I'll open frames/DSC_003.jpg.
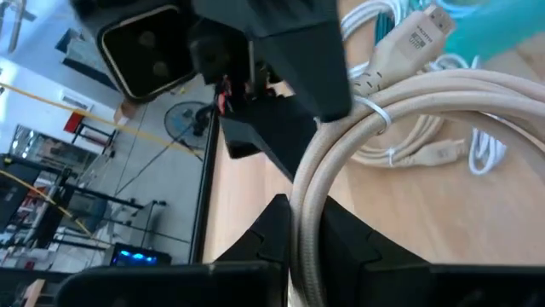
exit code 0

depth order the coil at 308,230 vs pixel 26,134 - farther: Pixel 26,134
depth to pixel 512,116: 0.10 m
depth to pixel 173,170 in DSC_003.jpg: 3.23 m
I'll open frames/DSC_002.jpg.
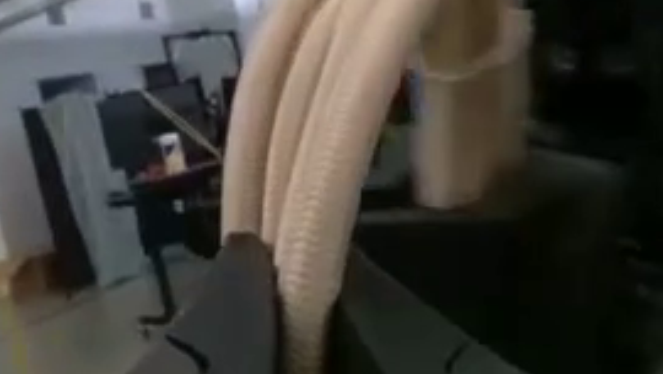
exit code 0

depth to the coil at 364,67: 0.09 m
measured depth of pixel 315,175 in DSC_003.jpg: 0.09 m
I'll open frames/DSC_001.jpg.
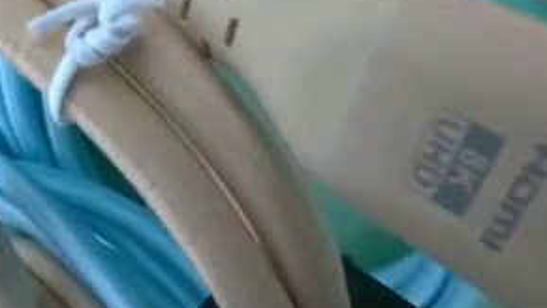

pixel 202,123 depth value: 0.07 m
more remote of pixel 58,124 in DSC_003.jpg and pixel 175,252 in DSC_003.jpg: Pixel 58,124 in DSC_003.jpg
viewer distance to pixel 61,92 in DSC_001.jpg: 0.07 m
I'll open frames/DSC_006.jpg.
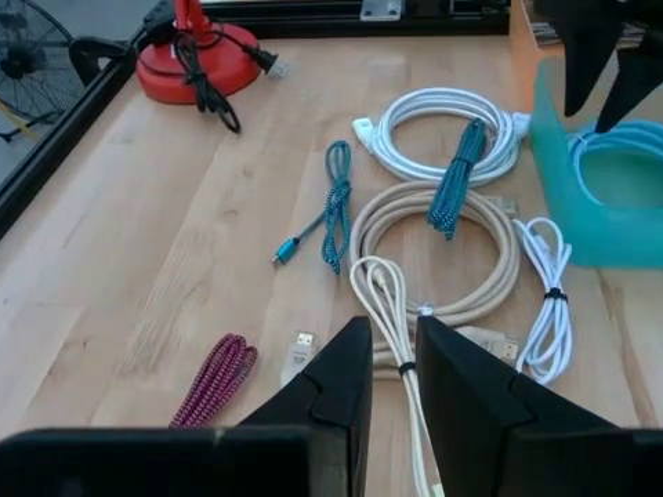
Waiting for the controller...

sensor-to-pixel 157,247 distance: 0.37 m
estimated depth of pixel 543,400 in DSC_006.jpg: 0.06 m
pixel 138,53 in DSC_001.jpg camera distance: 0.07 m
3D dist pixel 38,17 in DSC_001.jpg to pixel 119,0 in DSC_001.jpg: 0.01 m
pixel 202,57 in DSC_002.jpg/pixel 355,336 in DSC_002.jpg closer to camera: Pixel 355,336 in DSC_002.jpg
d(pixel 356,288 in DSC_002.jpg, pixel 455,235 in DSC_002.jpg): 0.08 m
